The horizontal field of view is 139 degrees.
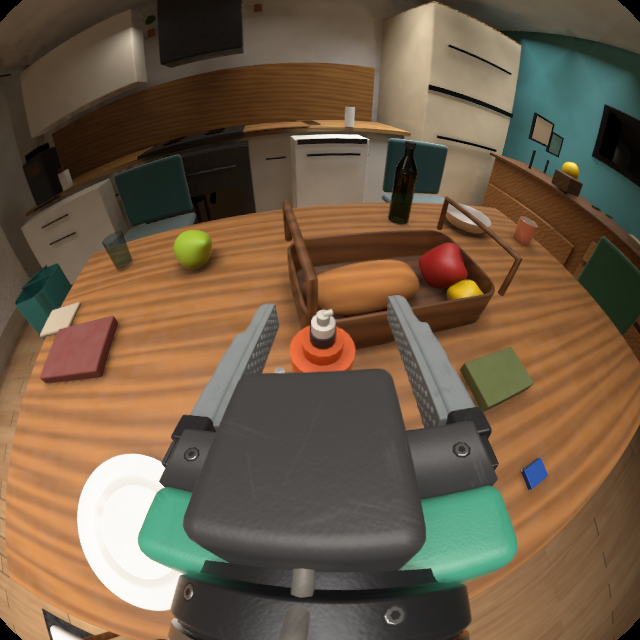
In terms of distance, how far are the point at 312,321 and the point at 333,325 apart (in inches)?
0.77

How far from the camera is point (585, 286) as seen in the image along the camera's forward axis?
39.90 inches

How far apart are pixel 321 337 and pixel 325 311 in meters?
0.025

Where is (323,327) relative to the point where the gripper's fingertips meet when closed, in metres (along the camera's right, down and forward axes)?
(-0.005, 0.012, 0.067)

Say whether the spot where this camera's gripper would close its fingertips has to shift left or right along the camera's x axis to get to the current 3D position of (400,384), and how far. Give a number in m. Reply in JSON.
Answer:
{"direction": "right", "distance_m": 0.131}

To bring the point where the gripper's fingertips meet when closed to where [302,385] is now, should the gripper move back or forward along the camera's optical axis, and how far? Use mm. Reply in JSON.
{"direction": "back", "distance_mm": 121}

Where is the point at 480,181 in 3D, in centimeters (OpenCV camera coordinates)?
(182.2, -157.2, 231.8)

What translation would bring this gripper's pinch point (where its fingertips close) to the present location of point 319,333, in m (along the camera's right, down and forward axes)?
(-0.008, 0.018, 0.067)

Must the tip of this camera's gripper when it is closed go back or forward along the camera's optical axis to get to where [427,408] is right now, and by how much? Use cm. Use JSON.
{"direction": "back", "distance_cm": 8.4}

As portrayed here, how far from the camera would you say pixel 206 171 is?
59.10 inches

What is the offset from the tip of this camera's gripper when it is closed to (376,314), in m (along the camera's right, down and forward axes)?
(0.083, -0.003, 0.247)

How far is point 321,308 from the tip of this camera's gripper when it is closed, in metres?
0.340

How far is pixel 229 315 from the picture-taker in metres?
0.534

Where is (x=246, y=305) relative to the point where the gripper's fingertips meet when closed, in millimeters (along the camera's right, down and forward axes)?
(-166, -26, 386)

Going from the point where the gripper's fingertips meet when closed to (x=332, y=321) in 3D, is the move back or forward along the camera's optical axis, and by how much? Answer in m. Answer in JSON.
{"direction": "forward", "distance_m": 0.072}

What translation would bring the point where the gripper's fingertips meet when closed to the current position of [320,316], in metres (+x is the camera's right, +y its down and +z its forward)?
(-0.007, 0.002, 0.062)

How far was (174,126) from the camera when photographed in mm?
1829

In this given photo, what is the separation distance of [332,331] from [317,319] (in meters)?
0.018

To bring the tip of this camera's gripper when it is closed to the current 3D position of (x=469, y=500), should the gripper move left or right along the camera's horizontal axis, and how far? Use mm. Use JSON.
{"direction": "right", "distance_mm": 23}

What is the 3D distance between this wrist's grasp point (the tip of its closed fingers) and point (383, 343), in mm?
335
